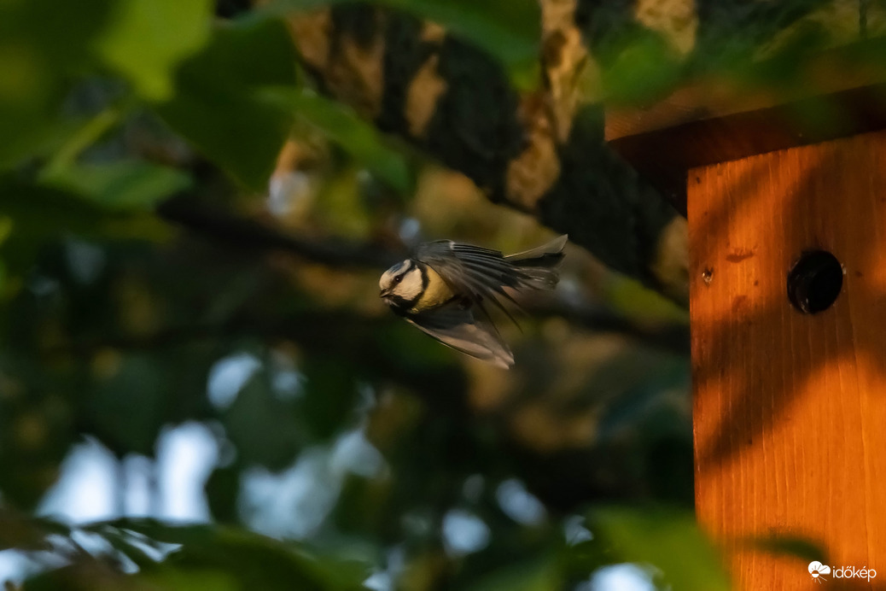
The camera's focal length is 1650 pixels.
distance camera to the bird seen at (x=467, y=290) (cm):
86
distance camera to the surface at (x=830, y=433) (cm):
86
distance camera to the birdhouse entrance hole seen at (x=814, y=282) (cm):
92
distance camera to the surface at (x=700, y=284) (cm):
94
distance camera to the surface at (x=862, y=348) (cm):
87
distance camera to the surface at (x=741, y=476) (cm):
89
